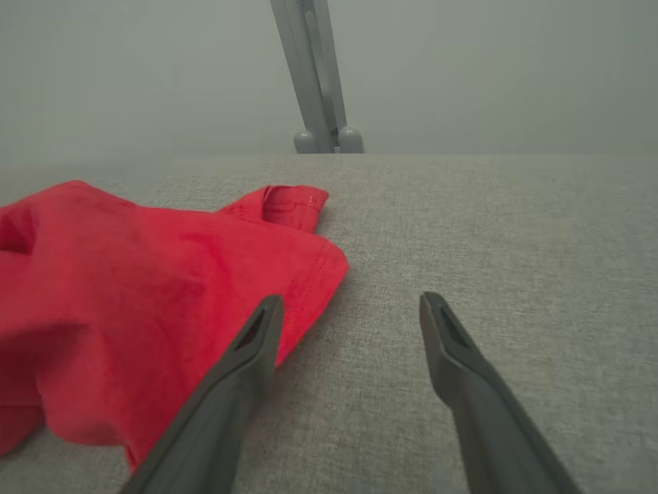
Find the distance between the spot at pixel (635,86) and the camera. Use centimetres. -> 39.6 cm.
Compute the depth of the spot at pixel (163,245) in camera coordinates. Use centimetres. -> 16.5 cm.
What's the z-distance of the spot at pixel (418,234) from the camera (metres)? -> 0.197 m.
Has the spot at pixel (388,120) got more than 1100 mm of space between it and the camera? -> Nope.
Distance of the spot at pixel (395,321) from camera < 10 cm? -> Nope.
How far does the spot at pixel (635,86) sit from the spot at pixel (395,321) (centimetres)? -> 48.1 cm.
